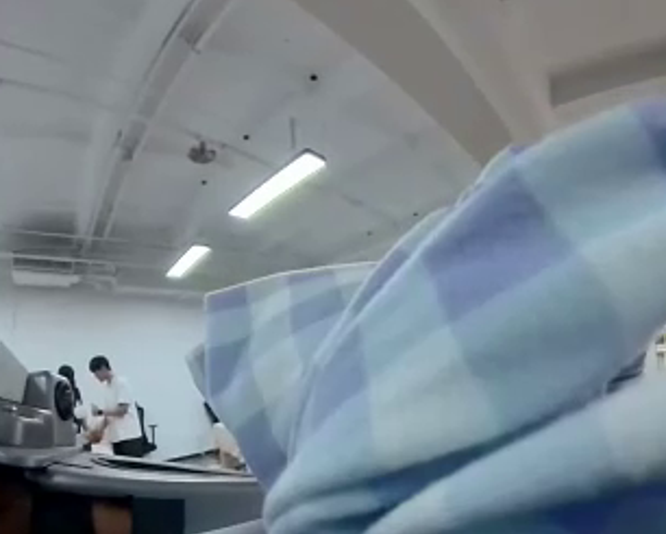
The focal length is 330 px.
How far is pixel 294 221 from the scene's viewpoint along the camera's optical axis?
17.323 feet

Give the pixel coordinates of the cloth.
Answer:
[571, 413]

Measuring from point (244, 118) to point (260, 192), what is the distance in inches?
33.27

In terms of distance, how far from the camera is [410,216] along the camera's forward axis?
17.683 feet

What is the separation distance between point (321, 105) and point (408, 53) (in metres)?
2.391

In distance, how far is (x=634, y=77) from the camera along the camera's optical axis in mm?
2080

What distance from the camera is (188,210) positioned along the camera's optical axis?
464.0cm

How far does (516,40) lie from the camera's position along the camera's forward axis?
225.9cm

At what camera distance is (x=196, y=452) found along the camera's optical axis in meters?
4.975

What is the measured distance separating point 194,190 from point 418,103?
372.8 cm

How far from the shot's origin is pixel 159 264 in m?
5.356

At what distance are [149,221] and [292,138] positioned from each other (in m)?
2.542

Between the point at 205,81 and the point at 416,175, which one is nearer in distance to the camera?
the point at 205,81

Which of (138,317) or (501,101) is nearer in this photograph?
(501,101)

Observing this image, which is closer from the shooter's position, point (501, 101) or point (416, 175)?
point (501, 101)

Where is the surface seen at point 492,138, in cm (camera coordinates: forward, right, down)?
(122.7, 61.0, -55.2)

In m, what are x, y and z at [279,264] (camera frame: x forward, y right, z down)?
(6.556, -1.012, -0.048)

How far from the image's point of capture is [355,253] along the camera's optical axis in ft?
21.026
